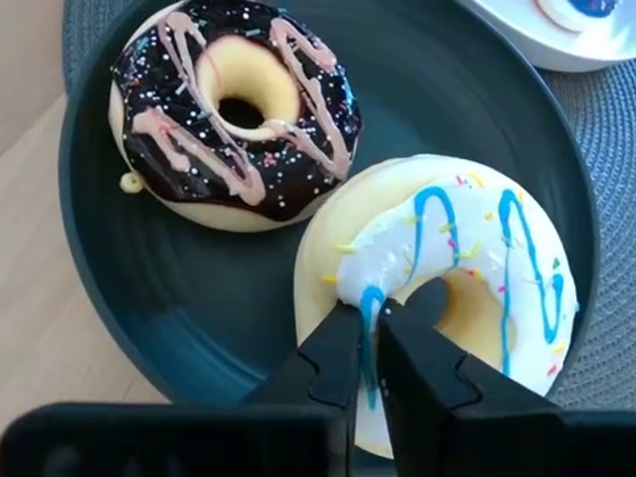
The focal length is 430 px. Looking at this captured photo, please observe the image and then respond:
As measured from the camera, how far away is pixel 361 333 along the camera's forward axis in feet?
0.29

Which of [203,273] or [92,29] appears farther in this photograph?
[92,29]

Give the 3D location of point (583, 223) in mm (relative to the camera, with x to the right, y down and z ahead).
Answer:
(111, -6, 180)

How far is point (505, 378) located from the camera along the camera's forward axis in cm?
6.4

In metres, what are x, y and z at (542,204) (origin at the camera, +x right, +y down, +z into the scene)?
(0.099, -0.015, 0.189)

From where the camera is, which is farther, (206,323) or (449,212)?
(206,323)

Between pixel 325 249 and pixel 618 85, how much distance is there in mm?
257

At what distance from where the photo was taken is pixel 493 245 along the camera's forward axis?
11.6cm

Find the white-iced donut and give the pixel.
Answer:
(441, 298)

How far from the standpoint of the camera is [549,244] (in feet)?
0.40

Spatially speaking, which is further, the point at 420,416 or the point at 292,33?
the point at 292,33

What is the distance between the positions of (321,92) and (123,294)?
0.296 ft

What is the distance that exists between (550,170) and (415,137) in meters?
0.06

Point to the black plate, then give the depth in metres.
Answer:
[137, 312], 0.121 metres

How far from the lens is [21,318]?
0.13 meters

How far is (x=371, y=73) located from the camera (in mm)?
195

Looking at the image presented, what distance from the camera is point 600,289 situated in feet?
0.68

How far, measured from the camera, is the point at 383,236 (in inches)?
4.25

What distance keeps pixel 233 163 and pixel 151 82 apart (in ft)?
0.11
